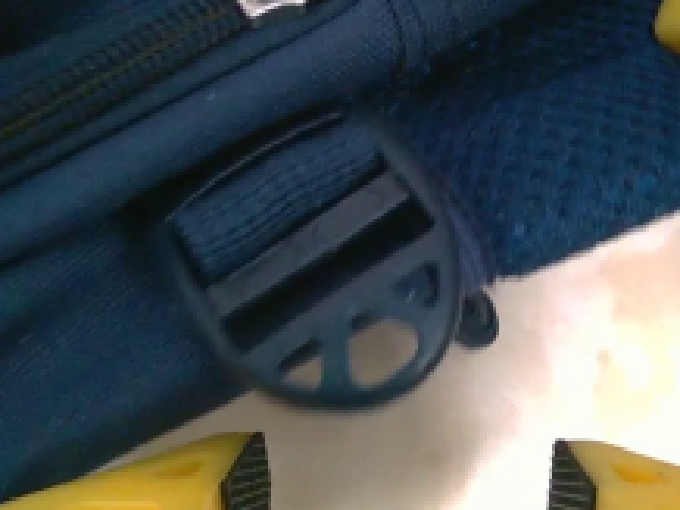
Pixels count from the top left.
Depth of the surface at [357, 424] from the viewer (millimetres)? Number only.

123

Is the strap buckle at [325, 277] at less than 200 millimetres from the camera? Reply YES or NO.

YES

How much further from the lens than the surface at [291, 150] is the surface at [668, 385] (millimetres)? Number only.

45

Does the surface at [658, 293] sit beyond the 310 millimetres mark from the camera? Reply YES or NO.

NO

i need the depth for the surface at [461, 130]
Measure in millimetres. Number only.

96

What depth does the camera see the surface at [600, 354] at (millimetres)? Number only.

128

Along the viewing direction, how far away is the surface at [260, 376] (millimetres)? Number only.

77

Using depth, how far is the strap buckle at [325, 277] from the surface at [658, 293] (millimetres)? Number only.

82

